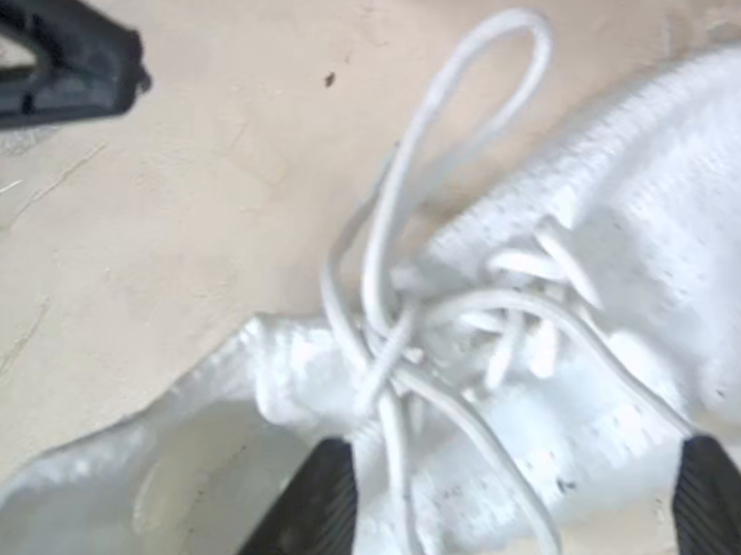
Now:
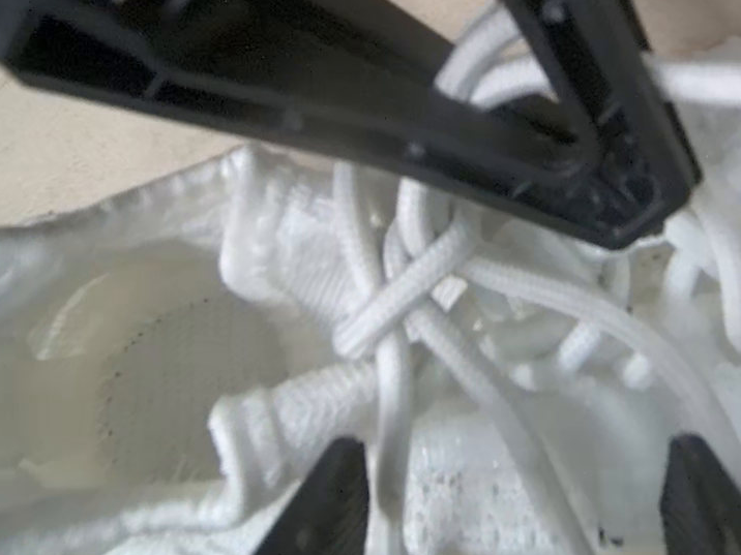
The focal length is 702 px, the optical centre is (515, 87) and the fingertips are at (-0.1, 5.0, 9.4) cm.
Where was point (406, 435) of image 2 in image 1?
[412, 469]
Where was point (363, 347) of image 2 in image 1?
[369, 406]
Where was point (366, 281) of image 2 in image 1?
[362, 361]
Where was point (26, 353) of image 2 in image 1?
[130, 527]
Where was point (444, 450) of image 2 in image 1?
[441, 471]
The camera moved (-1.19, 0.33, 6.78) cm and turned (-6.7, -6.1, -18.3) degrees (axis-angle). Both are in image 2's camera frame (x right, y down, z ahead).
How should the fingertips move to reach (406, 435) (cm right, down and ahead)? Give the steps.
In image 1: (412, 469)
Lens distortion: small, but non-square pixels can throw off triangulation
Estimated depth ~ 10.6 cm
Right of the camera ~ -1.7 cm
Down from the camera ~ 4.9 cm
Offset = (right, down, depth) - fingertips = (-1.7, 4.9, 10.6) - (-0.1, 5.0, 9.4) = (-1.6, -0.1, 1.2) cm
Would the fingertips close on that exact spot? maybe
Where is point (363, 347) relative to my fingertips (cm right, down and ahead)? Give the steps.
In image 1: (369, 406)
Lens distortion: small, but non-square pixels can throw off triangulation
Estimated depth ~ 10.4 cm
Right of the camera ~ -2.2 cm
Down from the camera ~ 3.6 cm
Offset = (right, down, depth) - fingertips = (-2.2, 3.6, 10.4) - (-0.1, 5.0, 9.4) = (-2.1, -1.4, 1.0) cm
Would the fingertips close on that exact spot? no
